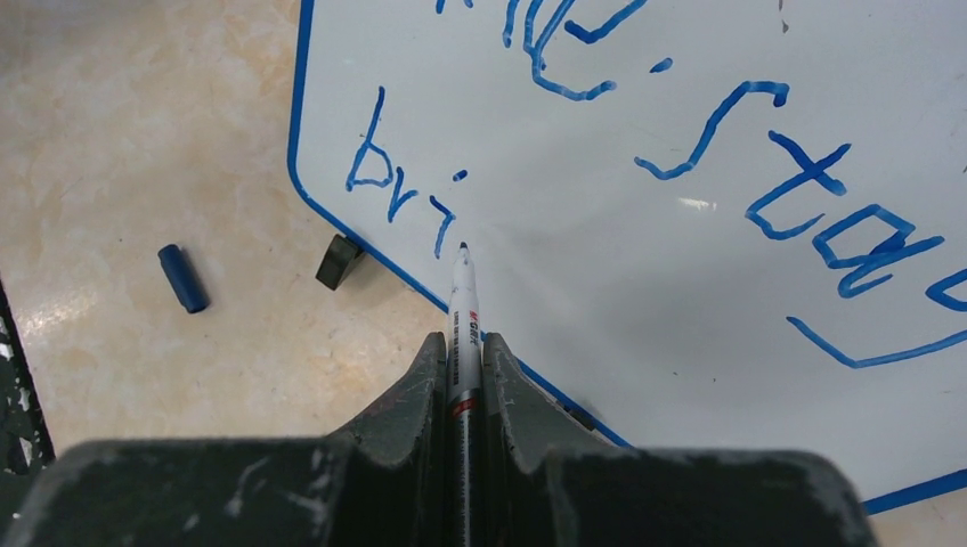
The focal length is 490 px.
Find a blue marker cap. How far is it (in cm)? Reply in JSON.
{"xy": [183, 277], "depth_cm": 28.4}
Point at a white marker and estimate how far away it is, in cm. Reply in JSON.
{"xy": [462, 305], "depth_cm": 15.4}
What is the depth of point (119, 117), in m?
0.309
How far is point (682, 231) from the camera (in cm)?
17.1
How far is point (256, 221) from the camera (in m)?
0.295
